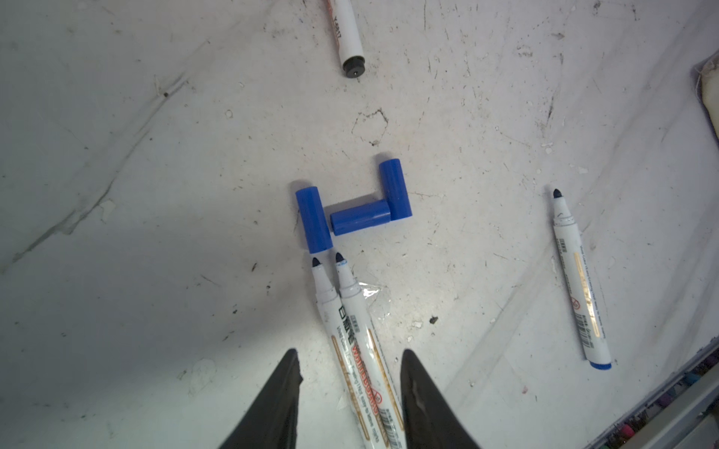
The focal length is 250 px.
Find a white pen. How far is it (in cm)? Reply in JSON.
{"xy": [573, 254], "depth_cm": 17.9}
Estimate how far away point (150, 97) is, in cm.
13.4
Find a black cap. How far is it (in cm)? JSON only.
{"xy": [353, 66], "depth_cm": 14.7}
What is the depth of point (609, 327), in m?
0.200
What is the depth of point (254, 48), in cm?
14.6
